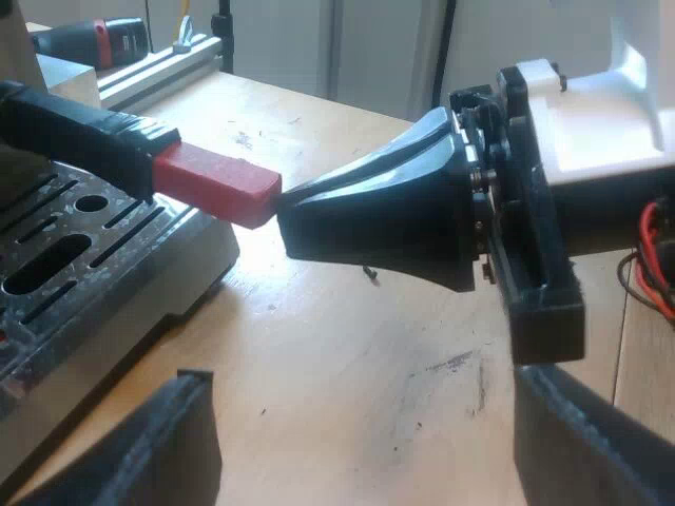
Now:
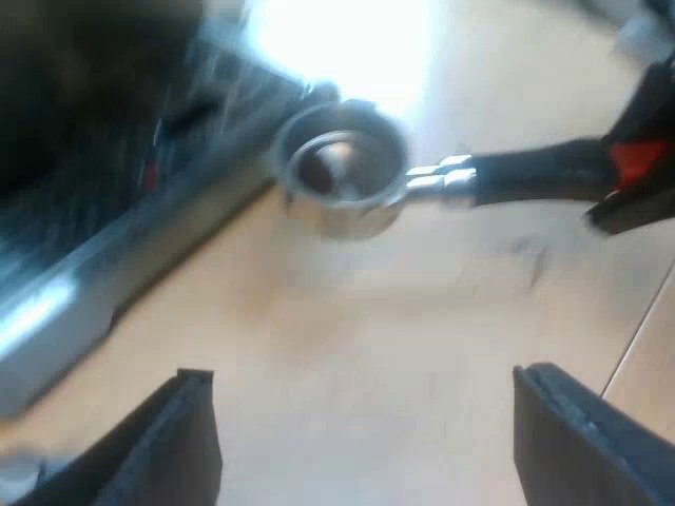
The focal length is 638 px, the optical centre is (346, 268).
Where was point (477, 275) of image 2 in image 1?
[417, 401]
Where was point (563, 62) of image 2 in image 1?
hidden
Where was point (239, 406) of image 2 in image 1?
out of view
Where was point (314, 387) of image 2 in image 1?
out of view
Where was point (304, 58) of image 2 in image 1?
hidden
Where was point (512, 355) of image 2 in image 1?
[481, 492]
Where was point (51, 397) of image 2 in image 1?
out of view
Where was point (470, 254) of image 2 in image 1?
[404, 378]
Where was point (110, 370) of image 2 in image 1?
out of view
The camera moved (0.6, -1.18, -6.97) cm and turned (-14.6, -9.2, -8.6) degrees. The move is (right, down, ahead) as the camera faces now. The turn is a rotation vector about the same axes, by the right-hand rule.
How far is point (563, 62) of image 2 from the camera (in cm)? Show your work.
Match in image 1: hidden, so can't triangulate
Depth: about 59.4 cm
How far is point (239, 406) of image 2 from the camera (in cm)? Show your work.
Match in image 1: out of view, so can't triangulate
Depth: about 35.5 cm
